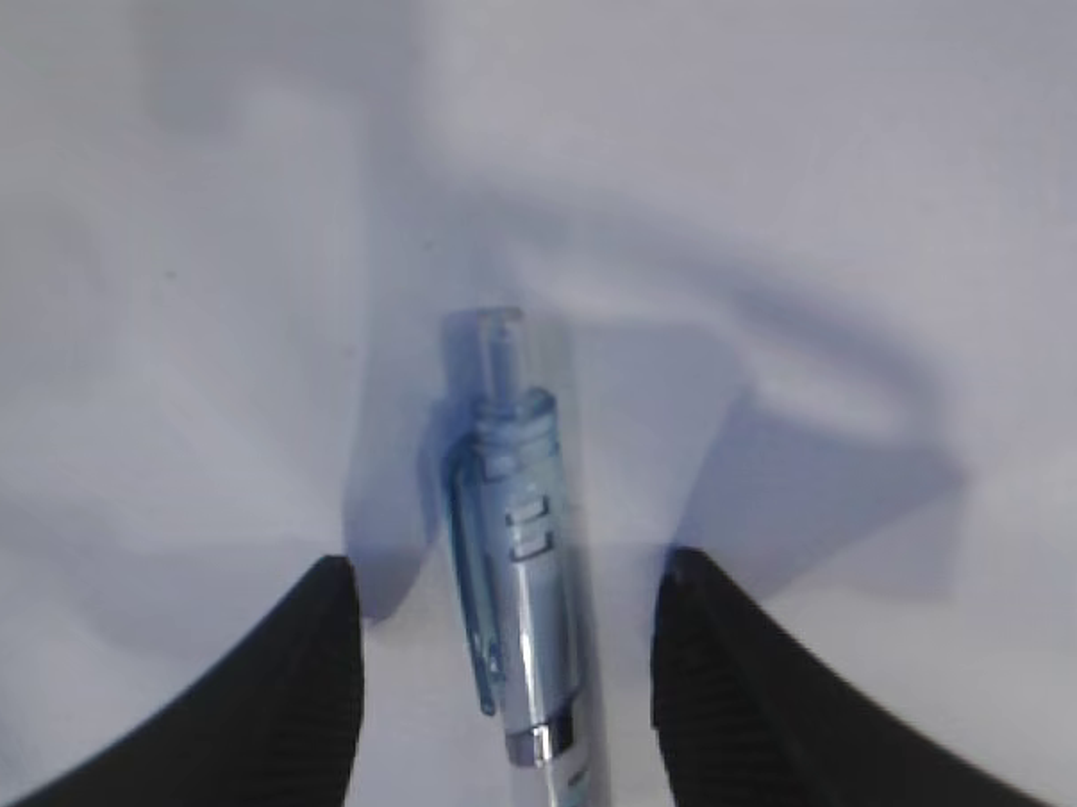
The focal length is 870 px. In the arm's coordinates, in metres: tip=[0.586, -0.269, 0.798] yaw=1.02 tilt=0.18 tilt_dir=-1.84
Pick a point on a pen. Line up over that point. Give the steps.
Pen: at (502, 468)
Going straight down, the gripper lands at: (500, 579)
Gap right in the image ≈ 0.001 m
Gap up in the image ≈ 0.021 m
Image right, in the arm's axes = (cos(yaw), sin(yaw)) = (cos(1.02), sin(1.02)) = (0.523, 0.852)
Image up, in the arm's axes = (-sin(yaw), cos(yaw)) = (-0.852, 0.523)
Move = gap right × image right + gap up × image up = 0.001 × (0.523, 0.852) + 0.021 × (-0.852, 0.523) = (-0.017, 0.012) m
New position = tip + move = (0.586, -0.269) + (-0.017, 0.012) = (0.569, -0.257) m
Distance to move = √((-0.017)² + 0.012²) = 0.021 m
Lined up already (within 0.02 m)? 0.021 ≥ 0.02, so no
